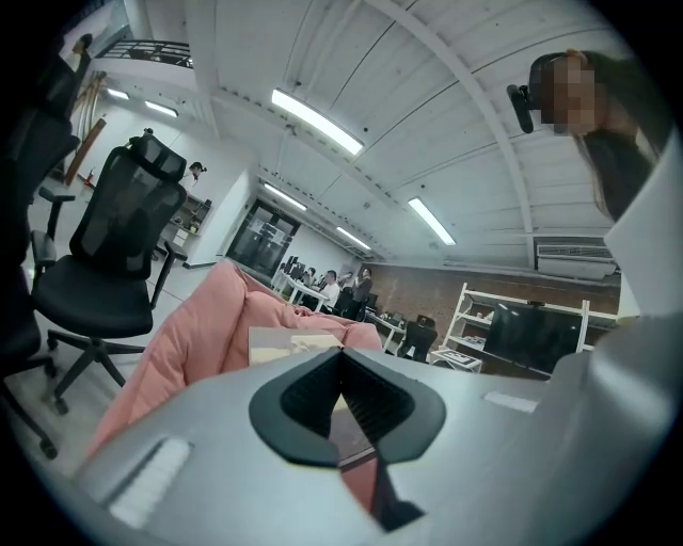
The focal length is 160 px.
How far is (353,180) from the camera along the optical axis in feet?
8.921

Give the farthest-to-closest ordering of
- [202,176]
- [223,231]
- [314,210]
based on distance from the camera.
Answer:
[314,210], [223,231], [202,176]

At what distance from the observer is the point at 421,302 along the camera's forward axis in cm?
411.0

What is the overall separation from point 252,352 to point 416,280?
4.981 meters

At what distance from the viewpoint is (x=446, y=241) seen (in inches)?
106.96

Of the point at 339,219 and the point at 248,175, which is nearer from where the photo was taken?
the point at 248,175

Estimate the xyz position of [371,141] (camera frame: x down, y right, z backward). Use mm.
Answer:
(-1882, 460, -1942)

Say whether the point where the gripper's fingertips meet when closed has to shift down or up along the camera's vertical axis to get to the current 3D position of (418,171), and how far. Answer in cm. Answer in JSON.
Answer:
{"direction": "up", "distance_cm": 157.8}

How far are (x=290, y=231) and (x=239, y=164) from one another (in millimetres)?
2611

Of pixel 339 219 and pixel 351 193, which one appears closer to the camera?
pixel 351 193

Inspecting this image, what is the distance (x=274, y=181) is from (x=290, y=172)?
0.730 metres

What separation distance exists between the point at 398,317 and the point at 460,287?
180.2 cm

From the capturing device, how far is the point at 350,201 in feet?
12.184

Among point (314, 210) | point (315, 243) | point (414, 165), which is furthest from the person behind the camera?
point (315, 243)

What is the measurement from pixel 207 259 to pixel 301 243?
9.171 ft

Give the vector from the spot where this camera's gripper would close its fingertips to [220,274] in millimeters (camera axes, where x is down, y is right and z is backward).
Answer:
(-42, -361, -302)

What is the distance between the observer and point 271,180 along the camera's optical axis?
386.1 cm

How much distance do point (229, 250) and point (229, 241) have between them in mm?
273

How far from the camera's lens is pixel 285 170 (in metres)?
3.457

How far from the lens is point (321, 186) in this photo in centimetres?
358.5

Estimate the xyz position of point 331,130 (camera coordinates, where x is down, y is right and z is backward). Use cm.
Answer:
(-167.2, -10.4, -155.7)

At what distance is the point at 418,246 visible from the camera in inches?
167.23

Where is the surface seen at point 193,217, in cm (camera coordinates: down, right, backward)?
(-107.7, -292.3, -246.9)

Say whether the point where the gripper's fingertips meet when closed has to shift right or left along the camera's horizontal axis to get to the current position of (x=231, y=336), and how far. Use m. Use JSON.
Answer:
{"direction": "left", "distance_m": 0.324}

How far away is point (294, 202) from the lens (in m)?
4.045

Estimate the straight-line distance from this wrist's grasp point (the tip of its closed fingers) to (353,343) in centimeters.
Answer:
54.6

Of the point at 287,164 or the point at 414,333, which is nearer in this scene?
the point at 414,333
